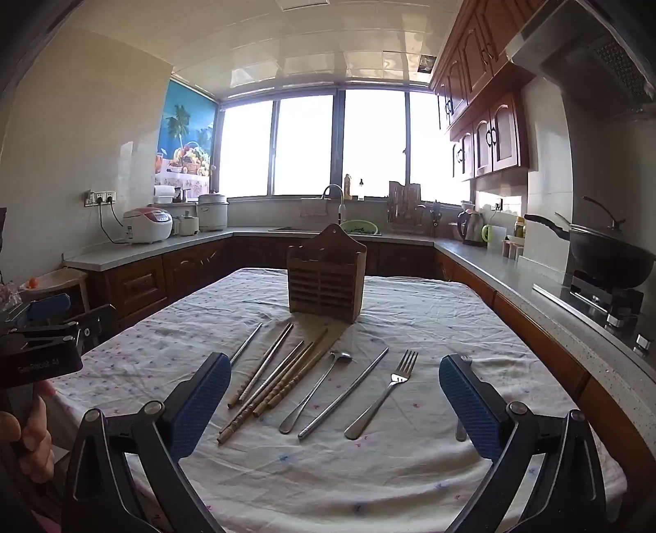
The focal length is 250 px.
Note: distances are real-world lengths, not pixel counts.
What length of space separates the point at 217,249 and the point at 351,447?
166.1 cm

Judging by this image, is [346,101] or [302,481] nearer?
[302,481]

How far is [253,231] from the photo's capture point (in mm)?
1768

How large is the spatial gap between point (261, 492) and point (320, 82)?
2827 millimetres

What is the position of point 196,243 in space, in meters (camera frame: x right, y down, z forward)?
(-0.826, -0.228, 1.356)

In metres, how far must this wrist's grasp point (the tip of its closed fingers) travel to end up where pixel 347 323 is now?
0.36

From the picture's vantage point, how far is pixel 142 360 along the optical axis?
299 millimetres

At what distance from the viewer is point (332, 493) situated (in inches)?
6.11

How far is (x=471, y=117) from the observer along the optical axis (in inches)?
47.98

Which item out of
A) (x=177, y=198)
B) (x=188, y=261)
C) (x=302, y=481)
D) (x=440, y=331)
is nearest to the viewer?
(x=302, y=481)

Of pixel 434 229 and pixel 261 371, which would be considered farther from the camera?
pixel 434 229

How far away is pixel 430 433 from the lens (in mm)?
218

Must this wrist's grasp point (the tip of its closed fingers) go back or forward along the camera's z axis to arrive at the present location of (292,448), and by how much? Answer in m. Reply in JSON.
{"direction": "forward", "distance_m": 0.074}

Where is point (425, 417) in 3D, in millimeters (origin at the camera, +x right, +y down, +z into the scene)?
(104, 154, 242)

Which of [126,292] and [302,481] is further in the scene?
[126,292]

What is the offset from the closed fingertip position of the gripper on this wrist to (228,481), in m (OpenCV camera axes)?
(-0.092, 0.137, 0.024)

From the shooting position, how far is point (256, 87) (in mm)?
1974

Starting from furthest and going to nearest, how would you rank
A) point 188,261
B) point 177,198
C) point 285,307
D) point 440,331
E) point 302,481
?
point 177,198
point 188,261
point 285,307
point 440,331
point 302,481

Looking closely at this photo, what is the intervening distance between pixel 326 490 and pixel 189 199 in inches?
99.67

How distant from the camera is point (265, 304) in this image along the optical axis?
561 mm

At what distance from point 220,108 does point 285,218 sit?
1.62 m

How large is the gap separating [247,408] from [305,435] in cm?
7.5

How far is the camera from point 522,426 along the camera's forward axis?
5.1 centimetres

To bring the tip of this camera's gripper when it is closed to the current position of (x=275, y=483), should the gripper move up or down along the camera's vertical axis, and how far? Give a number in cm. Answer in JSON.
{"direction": "down", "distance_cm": 13.6}

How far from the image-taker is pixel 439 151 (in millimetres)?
2018

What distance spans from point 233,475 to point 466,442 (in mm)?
229

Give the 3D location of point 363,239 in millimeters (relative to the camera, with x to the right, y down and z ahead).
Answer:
(197, -270, 1614)
